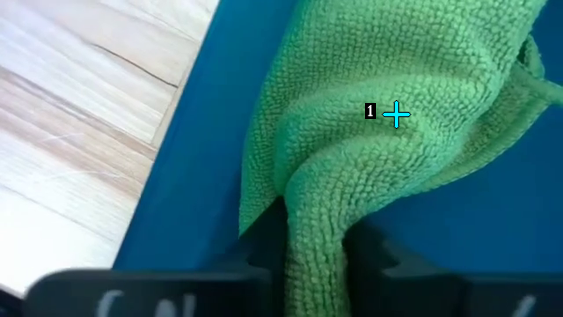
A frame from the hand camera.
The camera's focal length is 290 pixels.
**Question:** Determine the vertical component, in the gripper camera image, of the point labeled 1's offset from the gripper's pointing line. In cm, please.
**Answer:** up by 3.9 cm

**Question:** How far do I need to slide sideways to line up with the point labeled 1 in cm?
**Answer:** right by 2.3 cm

